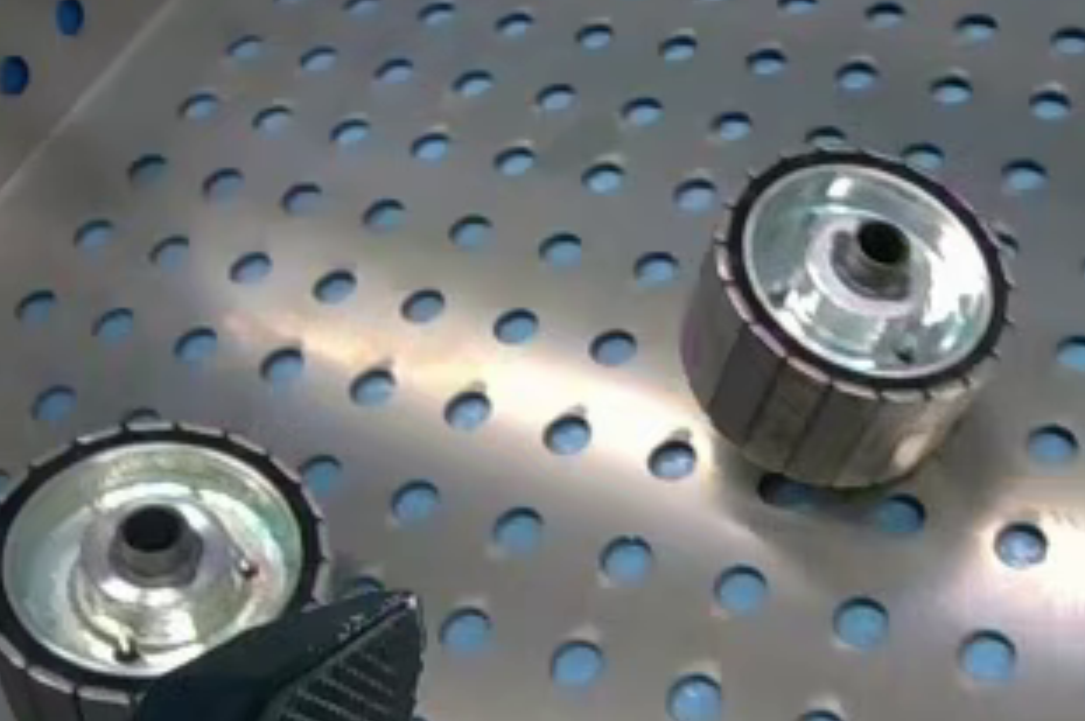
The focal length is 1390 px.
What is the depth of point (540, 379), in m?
0.204
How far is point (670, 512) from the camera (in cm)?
18.9
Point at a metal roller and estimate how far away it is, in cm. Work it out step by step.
Pixel: (845, 316)
Edges: (790, 473), (903, 164)
Apparent size = sqrt((903 - 790)^2 + (473 - 164)^2) = 329 px
Real size ≈ 4.3 cm
Depth = focal length * real size / apparent size = 1390 * 4.3 / 329 = 18.2 cm
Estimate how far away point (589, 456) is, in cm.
19.6
